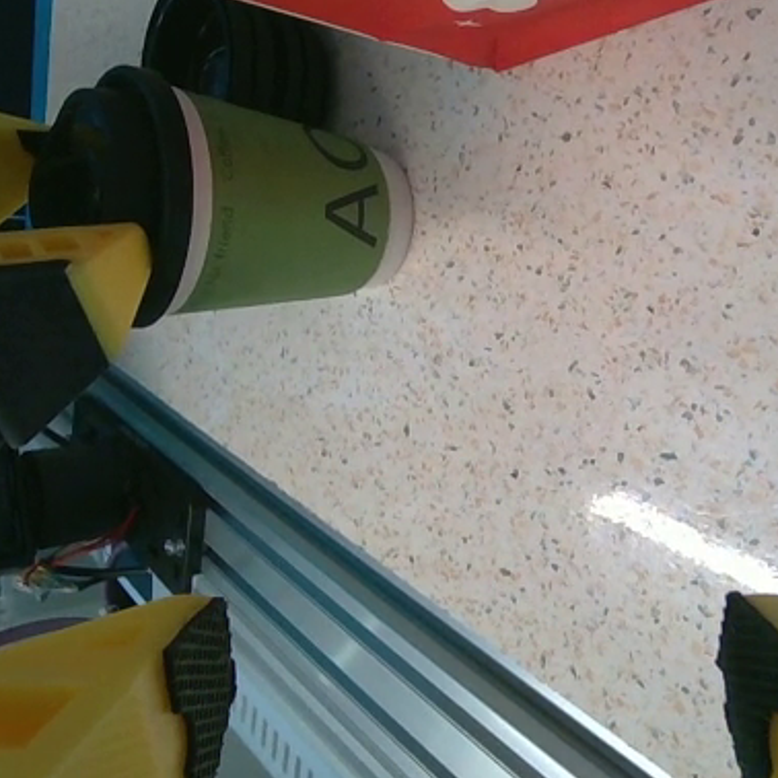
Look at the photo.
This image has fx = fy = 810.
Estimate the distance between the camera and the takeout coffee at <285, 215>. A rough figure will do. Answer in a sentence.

The estimated depth of the takeout coffee at <285, 215> from the camera is 11 inches.

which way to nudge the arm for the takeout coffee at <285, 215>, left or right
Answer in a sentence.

With respect to the fingers, the takeout coffee at <285, 215> is located on the left.

